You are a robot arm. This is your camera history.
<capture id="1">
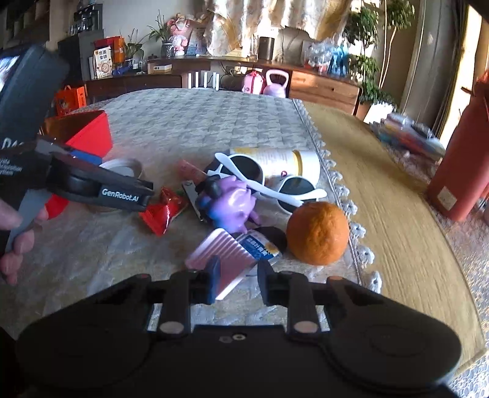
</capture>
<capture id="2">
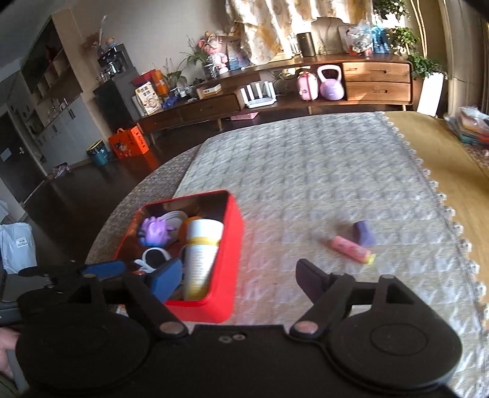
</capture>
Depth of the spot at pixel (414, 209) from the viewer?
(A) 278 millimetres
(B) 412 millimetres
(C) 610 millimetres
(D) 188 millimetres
(A) 278 millimetres
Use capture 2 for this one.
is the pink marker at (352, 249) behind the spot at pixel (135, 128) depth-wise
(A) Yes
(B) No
(B) No
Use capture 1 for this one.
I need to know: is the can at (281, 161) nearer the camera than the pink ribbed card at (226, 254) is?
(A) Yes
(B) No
(B) No
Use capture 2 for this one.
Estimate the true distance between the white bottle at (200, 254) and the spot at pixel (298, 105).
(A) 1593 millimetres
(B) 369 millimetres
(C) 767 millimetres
(A) 1593 millimetres
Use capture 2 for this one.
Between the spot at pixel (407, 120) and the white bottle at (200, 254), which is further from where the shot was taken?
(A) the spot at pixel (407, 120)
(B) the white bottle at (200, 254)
(A) the spot at pixel (407, 120)
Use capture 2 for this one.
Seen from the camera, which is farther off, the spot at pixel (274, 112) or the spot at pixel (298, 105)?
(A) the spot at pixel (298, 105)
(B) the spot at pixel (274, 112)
(B) the spot at pixel (274, 112)
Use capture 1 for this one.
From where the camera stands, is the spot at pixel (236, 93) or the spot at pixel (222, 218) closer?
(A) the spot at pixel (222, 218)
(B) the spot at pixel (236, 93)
(A) the spot at pixel (222, 218)
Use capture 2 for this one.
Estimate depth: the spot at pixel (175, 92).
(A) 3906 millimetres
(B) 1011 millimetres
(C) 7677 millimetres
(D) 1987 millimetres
(D) 1987 millimetres
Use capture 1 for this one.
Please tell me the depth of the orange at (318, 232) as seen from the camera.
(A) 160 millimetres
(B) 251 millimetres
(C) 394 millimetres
(A) 160 millimetres
